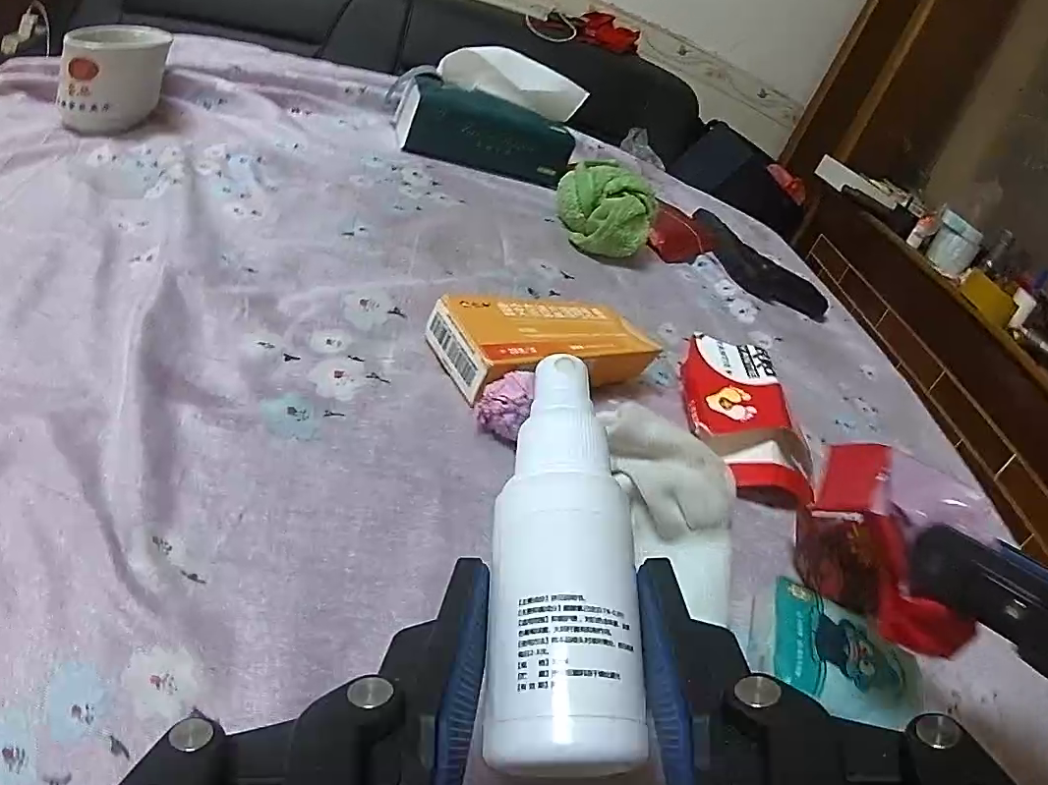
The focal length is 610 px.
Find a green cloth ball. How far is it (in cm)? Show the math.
Position in the image: (604, 202)
Edge pixels: (556, 199), (653, 217)
Span in the image = √((653 - 556)² + (217 - 199)²) = 99 px
Actual span ≈ 7.3 cm
Depth = focal length · actual span / span in the image = 610 · 7.3 / 99 = 45.0 cm
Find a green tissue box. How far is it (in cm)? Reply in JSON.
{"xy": [450, 123], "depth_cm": 43.8}
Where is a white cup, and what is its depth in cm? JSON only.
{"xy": [112, 70], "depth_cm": 25.3}
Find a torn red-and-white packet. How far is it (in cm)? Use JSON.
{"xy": [734, 398], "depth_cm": 29.2}
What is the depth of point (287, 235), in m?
0.280
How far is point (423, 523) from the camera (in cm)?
18.6
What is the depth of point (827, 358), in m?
0.490
